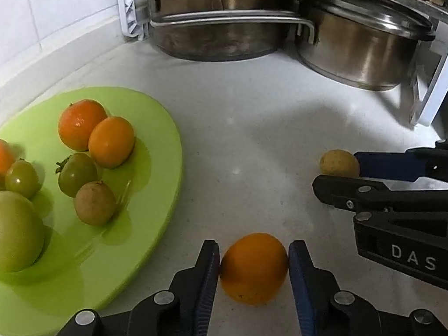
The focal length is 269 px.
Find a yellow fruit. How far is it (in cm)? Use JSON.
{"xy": [337, 162], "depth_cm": 17.0}
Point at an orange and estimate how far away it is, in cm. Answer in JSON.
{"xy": [253, 275], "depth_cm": 11.1}
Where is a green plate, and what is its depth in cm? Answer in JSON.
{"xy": [151, 188], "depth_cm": 15.5}
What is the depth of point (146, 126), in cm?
18.9
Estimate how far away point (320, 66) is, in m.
0.287
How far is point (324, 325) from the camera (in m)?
0.067
